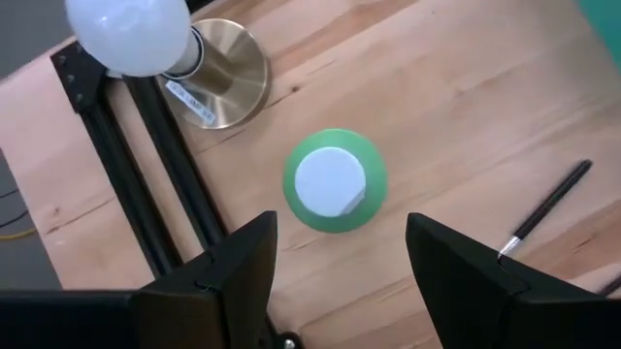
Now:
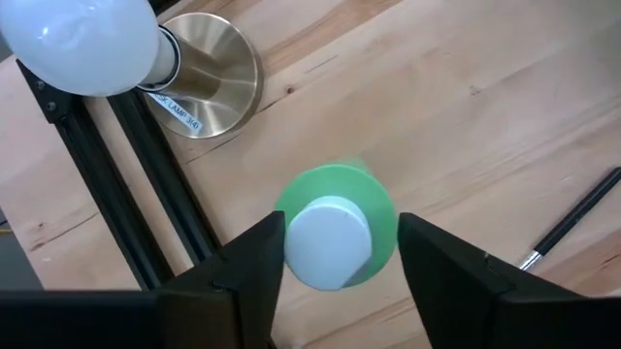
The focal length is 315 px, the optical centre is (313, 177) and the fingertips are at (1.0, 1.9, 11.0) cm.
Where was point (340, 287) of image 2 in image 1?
[338, 215]
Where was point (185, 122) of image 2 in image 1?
[200, 114]
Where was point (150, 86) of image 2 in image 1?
[174, 76]
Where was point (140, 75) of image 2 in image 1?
[173, 60]
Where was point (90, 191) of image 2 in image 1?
[108, 176]
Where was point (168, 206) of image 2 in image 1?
[181, 192]
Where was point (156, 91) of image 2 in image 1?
[179, 80]
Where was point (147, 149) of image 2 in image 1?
[163, 139]
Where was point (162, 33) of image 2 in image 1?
[191, 30]
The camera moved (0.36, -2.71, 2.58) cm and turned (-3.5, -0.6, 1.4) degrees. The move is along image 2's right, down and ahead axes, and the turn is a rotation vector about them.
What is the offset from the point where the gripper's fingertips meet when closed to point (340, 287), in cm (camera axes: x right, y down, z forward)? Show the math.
In image 1: (338, 215)
Lens distortion: small
With the camera's turn undone = (338, 215) rotated by (3.5, 0.6, -1.4) degrees = (342, 195)
Disparity in y = 195 - 287 = -92 px
Pixels from centre = 195 - 177 = 18 px
Depth = (focal length * move down - pixels from centre * move ahead) / disparity = (315 * (-2.71) - 18 * 2.58) / (-92) = (-853.65 - 46.44) / (-92) = -900.09 / (-92) = 9.8 cm
Right of the camera = (x - centre x) * depth / focal length = (340 - 313) * 9.8 / 315 = 0.8 cm
Down from the camera = (y - centre y) * depth / focal length = (287 - 177) * 9.8 / 315 = 3.4 cm
From the fingertips = (right, down, depth) - fingertips = (0.8, 3.4, 9.8) - (1.0, 1.9, 11.0) = (-0.2, 1.5, -1.2) cm
Is that point where the fingertips would close? maybe
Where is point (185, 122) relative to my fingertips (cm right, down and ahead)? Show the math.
In image 1: (200, 114)
Lens distortion: small
With the camera's turn undone = (200, 114) rotated by (3.5, 0.6, -1.4) degrees = (200, 97)
Disparity in y = 97 - 122 = -25 px
Pixels from centre = 97 - 177 = -80 px
Depth = (focal length * move down - pixels from centre * move ahead) / disparity = (315 * (-2.71) - (-80) * 2.58) / (-25) = (-853.65 - (-206.4)) / (-25) = -647.25 / (-25) = 25.9 cm
Right of the camera = (x - centre x) * depth / focal length = (185 - 313) * 25.9 / 315 = -10.5 cm
Down from the camera = (y - centre y) * depth / focal length = (122 - 177) * 25.9 / 315 = -4.5 cm
From the fingertips = (right, down, depth) - fingertips = (-10.5, -4.5, 25.9) - (1.0, 1.9, 11.0) = (-11.5, -6.4, 14.9) cm
Is that point where the fingertips would close? no
